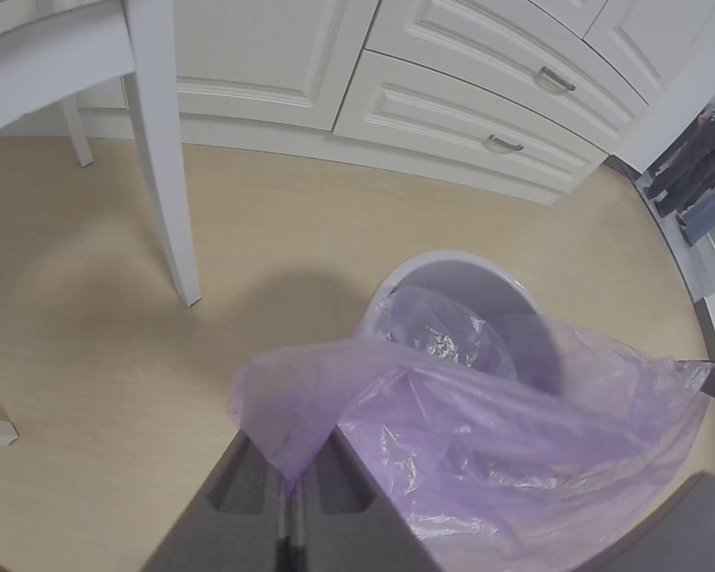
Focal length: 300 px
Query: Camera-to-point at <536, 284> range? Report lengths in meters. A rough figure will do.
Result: I'd estimate 0.72 m.
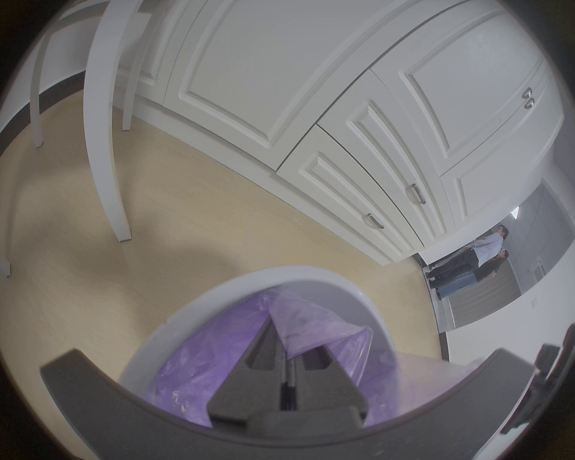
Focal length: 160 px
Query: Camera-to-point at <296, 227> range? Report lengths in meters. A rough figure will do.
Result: I'd estimate 0.52 m.
